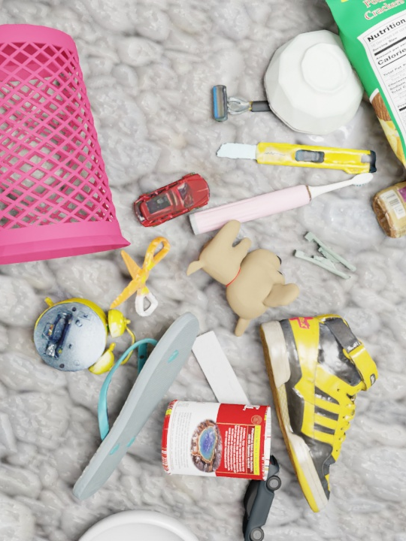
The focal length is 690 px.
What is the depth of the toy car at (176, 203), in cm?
80.6
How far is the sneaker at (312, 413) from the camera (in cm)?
82.2
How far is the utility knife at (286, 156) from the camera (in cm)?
81.6
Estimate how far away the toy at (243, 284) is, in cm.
79.5
